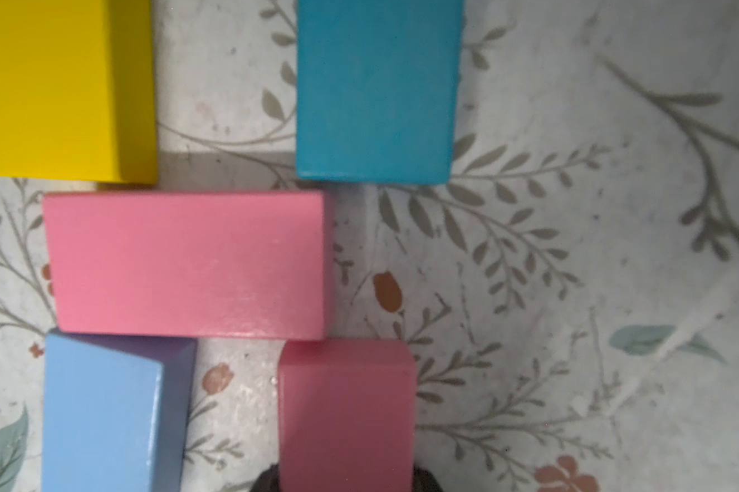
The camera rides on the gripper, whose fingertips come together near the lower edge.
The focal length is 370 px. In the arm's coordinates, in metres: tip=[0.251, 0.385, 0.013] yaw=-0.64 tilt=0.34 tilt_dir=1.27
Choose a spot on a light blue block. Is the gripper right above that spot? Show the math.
Light blue block: at (108, 465)
Spot straight below the gripper: (352, 489)
Offset right in the picture: about -0.057 m
Offset up in the picture: about 0.010 m
Picture right, in the arm's axes = (cos(yaw), sin(yaw)) = (cos(-0.64), sin(-0.64)) = (0.802, -0.597)
Picture up, in the arm's axes = (-sin(yaw), cos(yaw)) = (0.597, 0.802)
Move = offset right * picture right + offset up * picture up = -0.057 * (0.802, -0.597) + 0.010 * (0.597, 0.802) = (-0.040, 0.042) m
New position = tip + move = (0.251, 0.385) + (-0.040, 0.042) = (0.211, 0.427) m
Length of the move = sqrt((-0.040)^2 + 0.042^2) = 0.058 m
Lined up (within 0.02 m)? 0.058 >= 0.02, so no
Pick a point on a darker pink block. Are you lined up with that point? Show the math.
Darker pink block: at (347, 412)
Spot straight below the gripper: (352, 489)
Offset right in the picture: about -0.001 m
Offset up in the picture: about 0.026 m
Picture right, in the arm's axes = (cos(yaw), sin(yaw)) = (cos(-0.64), sin(-0.64)) = (0.802, -0.597)
Picture up, in the arm's axes = (-sin(yaw), cos(yaw)) = (0.597, 0.802)
Move = offset right * picture right + offset up * picture up = -0.001 * (0.802, -0.597) + 0.026 * (0.597, 0.802) = (0.015, 0.021) m
New position = tip + move = (0.251, 0.385) + (0.015, 0.021) = (0.266, 0.406) m
Length of the move = sqrt(0.015^2 + 0.021^2) = 0.026 m
Lined up (within 0.02 m)? 0.026 >= 0.02, so no
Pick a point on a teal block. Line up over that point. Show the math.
Teal block: at (377, 65)
Spot straight below the gripper: (352, 489)
Offset right in the picture: about 0.005 m
Offset up in the picture: about 0.090 m
Picture right, in the arm's axes = (cos(yaw), sin(yaw)) = (cos(-0.64), sin(-0.64)) = (0.802, -0.597)
Picture up, in the arm's axes = (-sin(yaw), cos(yaw)) = (0.597, 0.802)
Move = offset right * picture right + offset up * picture up = 0.005 * (0.802, -0.597) + 0.090 * (0.597, 0.802) = (0.058, 0.069) m
New position = tip + move = (0.251, 0.385) + (0.058, 0.069) = (0.309, 0.454) m
Length of the move = sqrt(0.058^2 + 0.069^2) = 0.090 m
Already lined up (within 0.02 m)? 0.090 >= 0.02, so no
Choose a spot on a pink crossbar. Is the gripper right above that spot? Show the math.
Pink crossbar: at (184, 264)
Spot straight below the gripper: (352, 489)
Offset right in the picture: about -0.035 m
Offset up in the picture: about 0.055 m
Picture right, in the arm's axes = (cos(yaw), sin(yaw)) = (cos(-0.64), sin(-0.64)) = (0.802, -0.597)
Picture up, in the arm's axes = (-sin(yaw), cos(yaw)) = (0.597, 0.802)
Move = offset right * picture right + offset up * picture up = -0.035 * (0.802, -0.597) + 0.055 * (0.597, 0.802) = (0.005, 0.065) m
New position = tip + move = (0.251, 0.385) + (0.005, 0.065) = (0.256, 0.450) m
Length of the move = sqrt(0.005^2 + 0.065^2) = 0.065 m
Lined up (within 0.02 m)? 0.065 >= 0.02, so no
